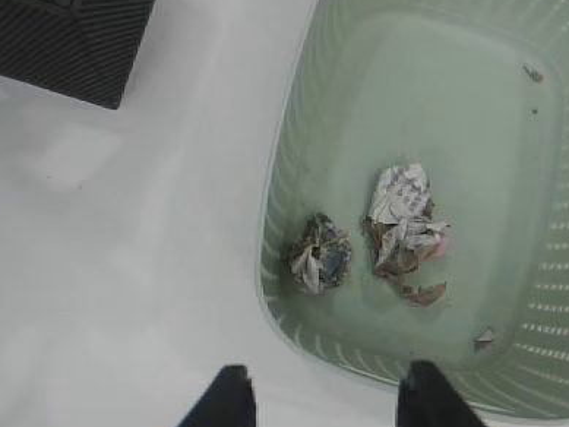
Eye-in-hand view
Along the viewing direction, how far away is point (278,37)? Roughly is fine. 38 cm.
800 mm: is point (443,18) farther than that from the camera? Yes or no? No.
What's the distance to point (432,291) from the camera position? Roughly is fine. 32 cm.
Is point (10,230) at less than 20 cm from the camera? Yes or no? No.
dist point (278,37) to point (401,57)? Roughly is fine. 7 cm.
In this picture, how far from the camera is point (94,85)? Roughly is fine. 33 cm.
